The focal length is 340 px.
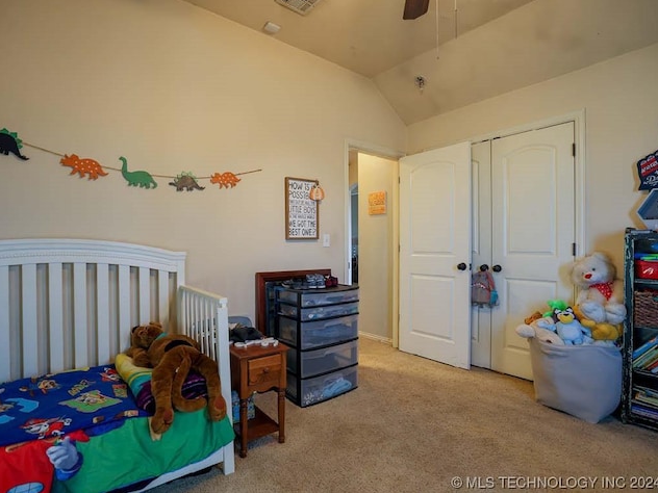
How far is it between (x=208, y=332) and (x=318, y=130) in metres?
1.98

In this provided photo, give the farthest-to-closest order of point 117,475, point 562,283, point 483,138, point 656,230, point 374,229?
point 374,229
point 483,138
point 562,283
point 656,230
point 117,475

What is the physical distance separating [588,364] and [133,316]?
281 centimetres

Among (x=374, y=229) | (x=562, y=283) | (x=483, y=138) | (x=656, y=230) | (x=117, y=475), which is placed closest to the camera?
(x=117, y=475)

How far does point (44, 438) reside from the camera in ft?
3.87

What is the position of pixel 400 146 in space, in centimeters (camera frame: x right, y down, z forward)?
(76, -108, 369)

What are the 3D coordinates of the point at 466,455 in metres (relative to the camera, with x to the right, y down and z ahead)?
(0.72, 1.09, 1.80)

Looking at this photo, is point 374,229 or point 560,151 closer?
point 560,151

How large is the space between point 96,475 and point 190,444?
0.34 metres

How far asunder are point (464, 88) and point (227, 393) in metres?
3.05

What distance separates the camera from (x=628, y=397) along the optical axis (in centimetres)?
210

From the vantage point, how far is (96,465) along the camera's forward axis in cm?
125

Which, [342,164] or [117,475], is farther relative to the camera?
[342,164]

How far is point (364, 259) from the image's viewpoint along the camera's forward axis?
412 cm

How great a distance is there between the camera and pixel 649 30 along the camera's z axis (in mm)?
2160

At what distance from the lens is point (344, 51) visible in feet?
9.59

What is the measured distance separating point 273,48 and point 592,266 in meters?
2.83

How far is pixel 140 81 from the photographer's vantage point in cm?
217

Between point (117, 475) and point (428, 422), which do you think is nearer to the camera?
point (117, 475)

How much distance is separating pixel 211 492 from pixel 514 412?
189 centimetres

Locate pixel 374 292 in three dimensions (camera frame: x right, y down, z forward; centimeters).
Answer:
(53, 54, 401)

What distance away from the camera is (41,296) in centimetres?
187

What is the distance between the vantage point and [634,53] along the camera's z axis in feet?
7.50
